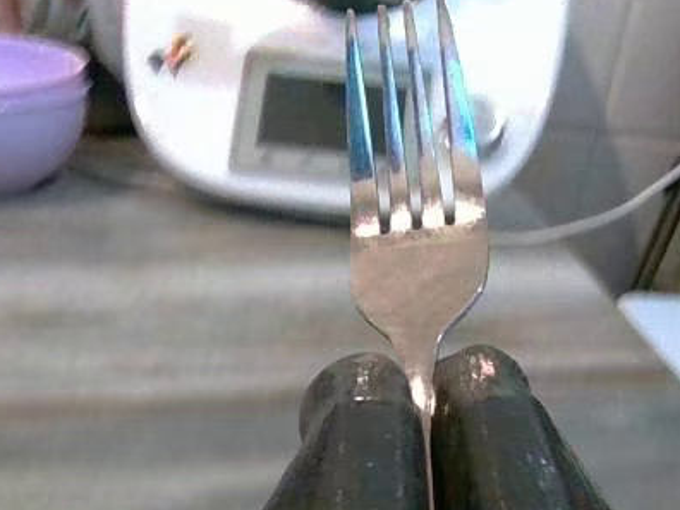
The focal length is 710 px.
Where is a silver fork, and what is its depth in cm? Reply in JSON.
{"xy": [418, 258], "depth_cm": 11.7}
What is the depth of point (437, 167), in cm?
12.7
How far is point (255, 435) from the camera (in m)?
0.267
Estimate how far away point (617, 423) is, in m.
0.296
